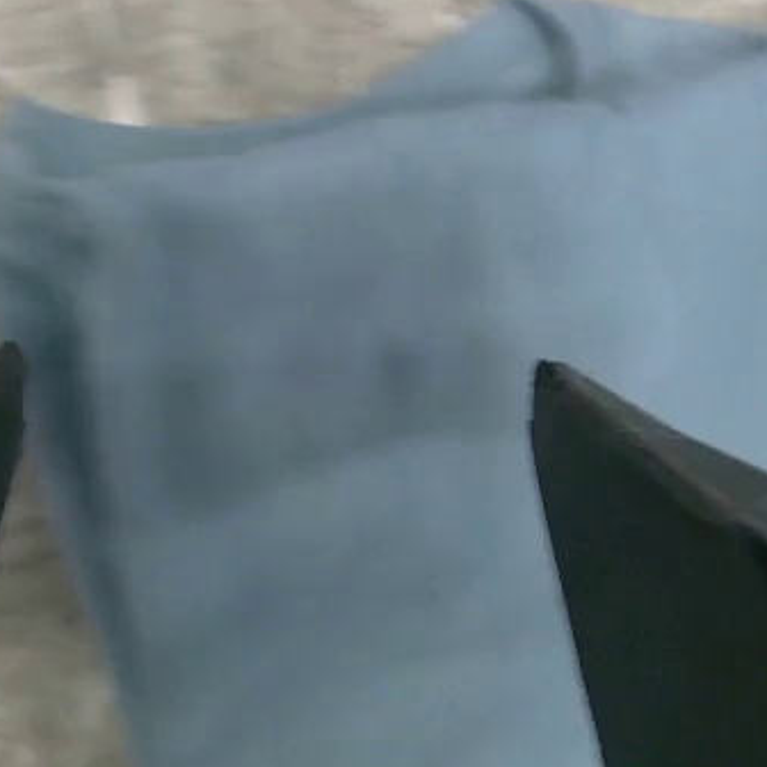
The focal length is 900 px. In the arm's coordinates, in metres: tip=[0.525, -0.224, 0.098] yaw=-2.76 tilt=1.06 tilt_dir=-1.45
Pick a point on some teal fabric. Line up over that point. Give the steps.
Teal fabric: at (281, 323)
Going straight down, the gripper lands at: (169, 376)
Gap right in the picture ≈ 0.023 m
Gap up in the picture ≈ 0.012 m
Picture right, in the arm's axes = (cos(yaw), sin(yaw)) = (cos(-2.76), sin(-2.76)) = (-0.928, -0.372)
Picture up, in the arm's axes = (-sin(yaw), cos(yaw)) = (0.372, -0.928)
Move = gap right × picture right + gap up × picture up = 0.023 × (-0.928, -0.372) + 0.012 × (0.372, -0.928) = (-0.017, -0.020) m
New position = tip + move = (0.525, -0.224) + (-0.017, -0.020) = (0.508, -0.244) m
Distance to move = √((-0.017)² + (-0.020)²) = 0.026 m
Lined up before moving (within 0.02 m)? 0.026 ≥ 0.02, so no
